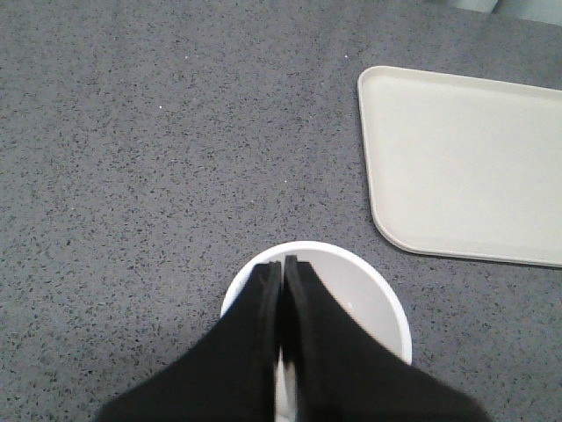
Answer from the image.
> Give me the direct distance from the surface at (455, 197) to the surface at (378, 27). Answer in cm. Digits only.
24.5
> Between the surface at (515, 73) and the surface at (105, 71), what's closest to the camera?
surface at (105, 71)
> Not the pixel distance, the real one: how far is the surface at (515, 73) from the surface at (105, 71) (cm)? Digits only.
45.0
> From this vantage point, how far off is the surface at (199, 90) (cm)? Digits only.
41.2
